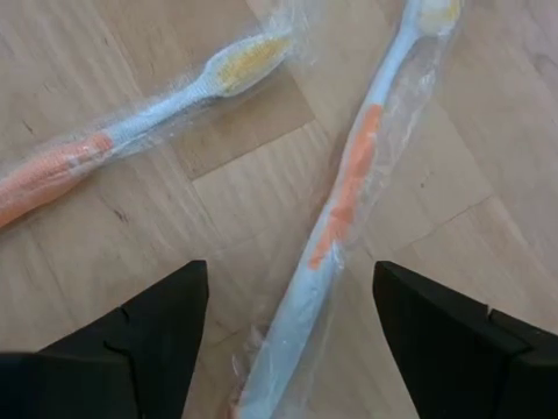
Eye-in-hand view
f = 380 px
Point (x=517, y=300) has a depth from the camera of 13.1 centimeters.
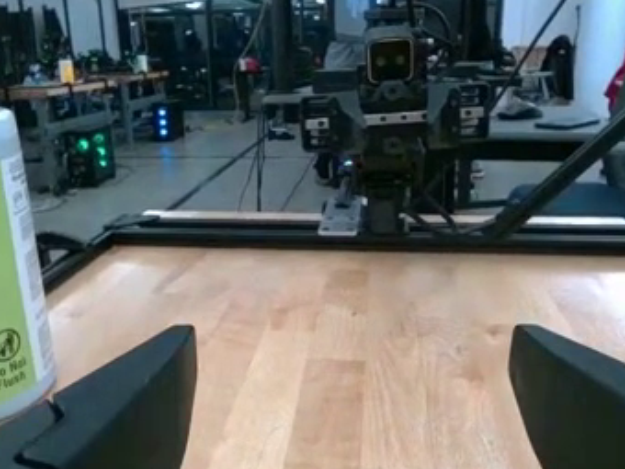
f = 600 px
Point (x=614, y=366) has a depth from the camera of 8.6 centimeters.
